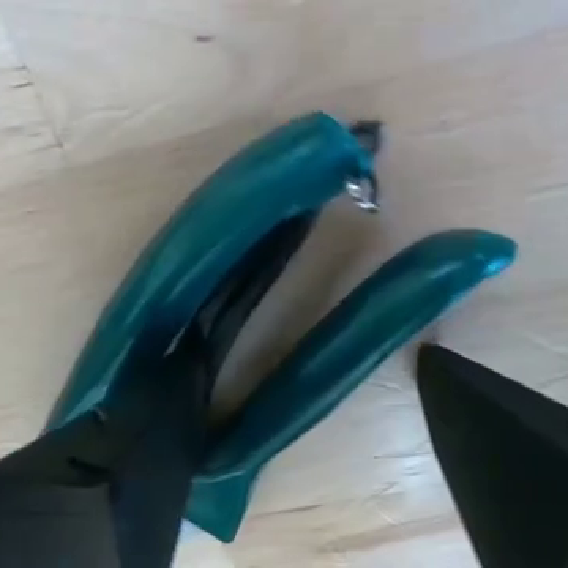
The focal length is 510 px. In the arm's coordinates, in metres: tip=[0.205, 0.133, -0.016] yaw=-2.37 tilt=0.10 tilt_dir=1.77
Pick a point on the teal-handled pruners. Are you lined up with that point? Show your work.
Teal-handled pruners: pixel (240, 316)
Spot straight below the gripper: (321, 369)
Offset right in the picture ~ -0.016 m
Offset up in the picture ~ 0.015 m
Picture right, in the arm's axes = (cos(yaw), sin(yaw)) = (cos(-2.37), sin(-2.37)) = (-0.717, -0.697)
Picture up, in the arm's axes = (-sin(yaw), cos(yaw)) = (0.697, -0.717)
Move = offset right * picture right + offset up * picture up = -0.016 * (-0.717, -0.697) + 0.015 * (0.697, -0.717) = (0.022, 0.000) m
Target = tip + move = (0.205, 0.133) + (0.022, 0.000) = (0.227, 0.133) m
Distance to move = sqrt(0.022**2 + 0.000**2) = 0.022 m
Lined up (within 0.02 m)? 0.022 >= 0.02, so no
